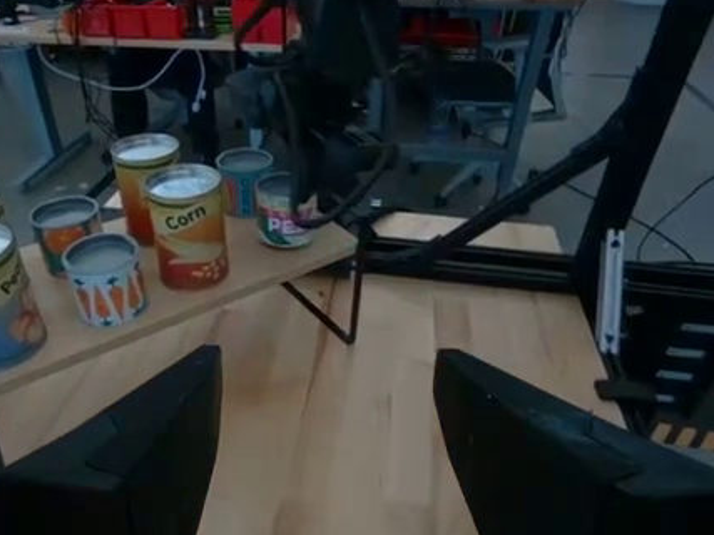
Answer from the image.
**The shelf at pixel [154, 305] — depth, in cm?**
I'd say 48.0 centimeters.

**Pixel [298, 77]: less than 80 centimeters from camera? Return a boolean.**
true

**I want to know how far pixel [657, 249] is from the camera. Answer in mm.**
Somewhere near 2491 millimeters.

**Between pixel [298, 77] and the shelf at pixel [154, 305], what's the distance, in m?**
About 0.237 meters, straight-line.

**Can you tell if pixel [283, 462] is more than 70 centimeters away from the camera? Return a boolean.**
false

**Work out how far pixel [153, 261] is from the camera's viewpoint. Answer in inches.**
Around 21.0 inches.

